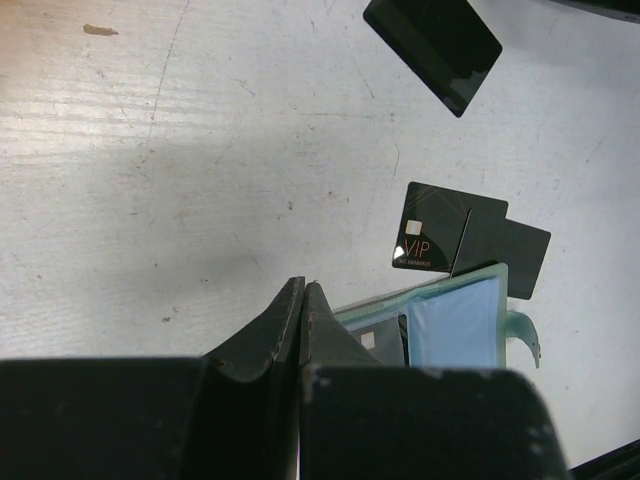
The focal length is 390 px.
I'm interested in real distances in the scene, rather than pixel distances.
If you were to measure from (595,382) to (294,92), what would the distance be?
0.37 m

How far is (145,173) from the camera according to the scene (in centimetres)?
18.0

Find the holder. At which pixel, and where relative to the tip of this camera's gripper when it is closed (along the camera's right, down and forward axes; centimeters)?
[455,320], offset (9.5, 3.3, 10.8)

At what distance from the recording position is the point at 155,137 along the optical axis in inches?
7.02

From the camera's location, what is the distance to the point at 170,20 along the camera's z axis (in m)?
0.17

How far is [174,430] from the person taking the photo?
1.21 inches

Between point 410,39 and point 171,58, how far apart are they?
0.13m

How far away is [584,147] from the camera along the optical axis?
287mm

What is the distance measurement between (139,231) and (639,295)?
0.42m

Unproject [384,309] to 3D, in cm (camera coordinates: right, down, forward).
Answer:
(4.0, 3.9, 23.8)

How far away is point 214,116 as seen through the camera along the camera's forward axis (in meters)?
0.19

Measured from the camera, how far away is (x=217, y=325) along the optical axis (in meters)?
0.21

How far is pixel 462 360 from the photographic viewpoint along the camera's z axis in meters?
0.27

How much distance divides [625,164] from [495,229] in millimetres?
140

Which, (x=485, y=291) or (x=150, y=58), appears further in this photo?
(x=485, y=291)

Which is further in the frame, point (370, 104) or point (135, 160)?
point (370, 104)

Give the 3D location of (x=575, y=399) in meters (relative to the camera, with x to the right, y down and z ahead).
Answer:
(0.232, 0.140, 0.350)

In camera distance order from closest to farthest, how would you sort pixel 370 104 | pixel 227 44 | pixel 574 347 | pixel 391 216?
pixel 227 44 < pixel 370 104 < pixel 391 216 < pixel 574 347
